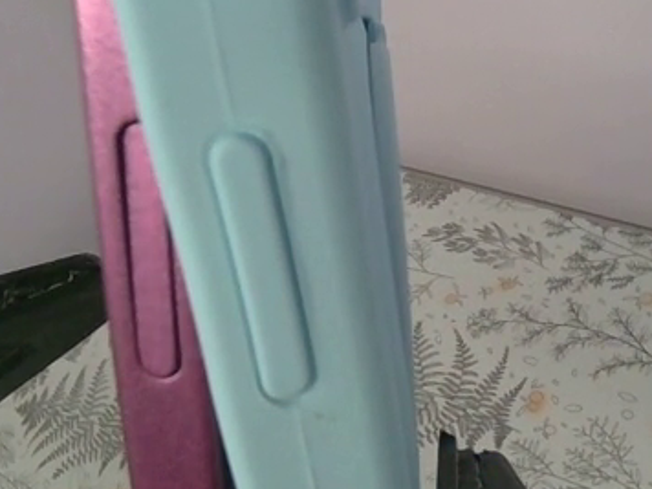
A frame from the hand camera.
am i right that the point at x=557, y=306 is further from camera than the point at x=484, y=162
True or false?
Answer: false
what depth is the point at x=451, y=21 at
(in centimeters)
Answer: 48.7 cm
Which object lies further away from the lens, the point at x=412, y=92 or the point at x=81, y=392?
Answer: the point at x=81, y=392
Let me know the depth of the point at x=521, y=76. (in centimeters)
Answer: 48.2 cm
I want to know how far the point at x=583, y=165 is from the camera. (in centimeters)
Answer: 51.5 cm
